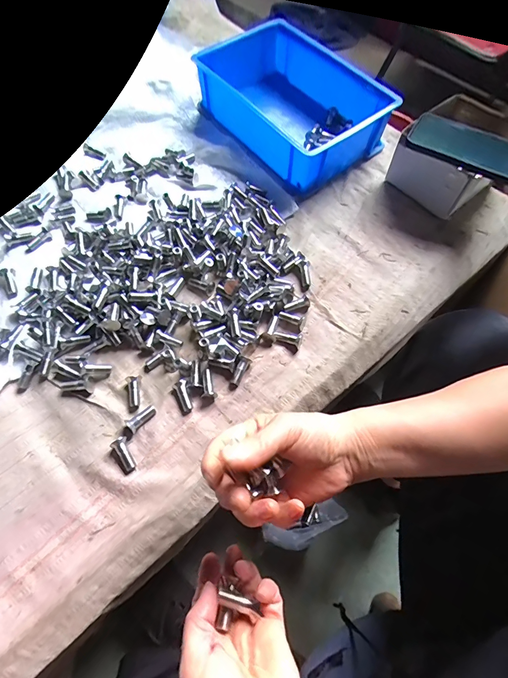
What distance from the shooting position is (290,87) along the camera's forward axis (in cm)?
72.4

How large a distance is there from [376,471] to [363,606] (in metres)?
0.471

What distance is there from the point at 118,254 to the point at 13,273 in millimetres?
142

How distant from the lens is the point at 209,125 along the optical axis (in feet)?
2.127

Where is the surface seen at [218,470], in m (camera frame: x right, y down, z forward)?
(-0.024, 0.090, 0.247)

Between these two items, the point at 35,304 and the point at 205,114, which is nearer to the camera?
the point at 35,304

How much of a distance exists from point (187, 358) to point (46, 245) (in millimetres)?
274

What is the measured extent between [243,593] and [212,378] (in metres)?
0.221

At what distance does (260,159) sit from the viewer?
620mm

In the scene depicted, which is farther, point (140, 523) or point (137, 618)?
point (137, 618)

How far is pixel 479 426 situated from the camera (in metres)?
0.263

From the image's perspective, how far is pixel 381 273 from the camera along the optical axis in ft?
1.694

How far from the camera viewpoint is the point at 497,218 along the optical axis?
567 millimetres

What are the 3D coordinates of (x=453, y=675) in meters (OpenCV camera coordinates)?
(0.155, 0.261, 0.281)

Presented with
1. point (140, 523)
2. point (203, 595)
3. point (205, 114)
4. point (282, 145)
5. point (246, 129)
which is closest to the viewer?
point (203, 595)

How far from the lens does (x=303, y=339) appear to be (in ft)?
1.531

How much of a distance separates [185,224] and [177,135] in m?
0.227

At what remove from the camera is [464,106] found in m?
0.567

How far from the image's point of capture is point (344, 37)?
125.8 centimetres

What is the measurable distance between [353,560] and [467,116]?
0.758m

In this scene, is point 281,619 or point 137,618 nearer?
point 281,619

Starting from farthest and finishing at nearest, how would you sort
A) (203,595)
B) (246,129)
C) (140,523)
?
1. (246,129)
2. (140,523)
3. (203,595)

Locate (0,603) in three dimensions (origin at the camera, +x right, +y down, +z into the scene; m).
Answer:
(-0.237, 0.248, 0.339)
